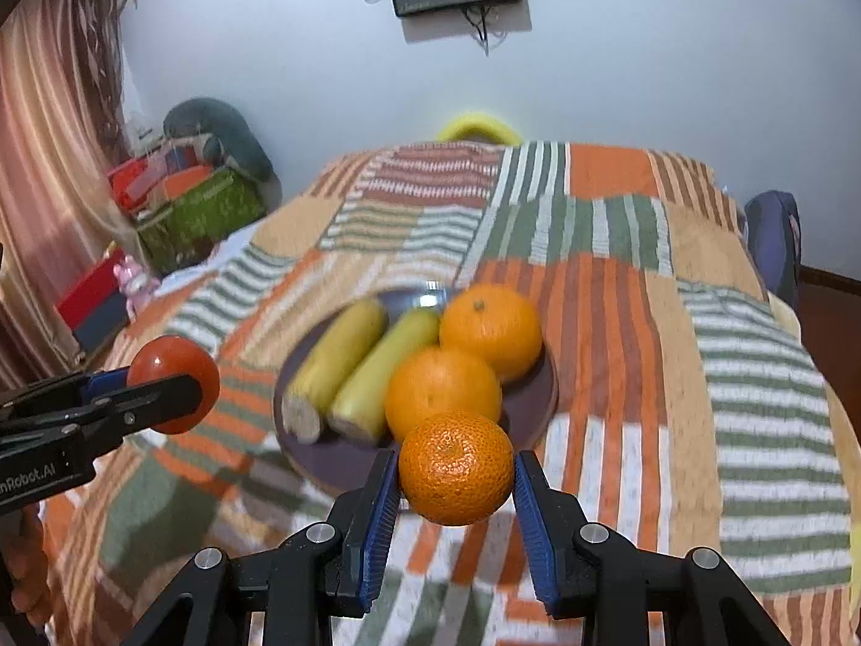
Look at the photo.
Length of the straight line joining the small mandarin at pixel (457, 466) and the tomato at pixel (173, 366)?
Taking depth into account, the small mandarin at pixel (457, 466) and the tomato at pixel (173, 366) are 5.3 inches apart.
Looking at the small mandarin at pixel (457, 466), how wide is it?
The small mandarin at pixel (457, 466) has a width of 1.4 inches.
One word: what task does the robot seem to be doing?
Sorting
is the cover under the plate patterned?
Yes, patchwork with stripes.
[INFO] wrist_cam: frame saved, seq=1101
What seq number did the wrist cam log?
The logged seq number is 1101.
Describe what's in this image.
A black and blue gripper holds an orange fruit in front of a dark plate of produce on a patchwork-patterned cover, while another gripper at left holds a round red item.
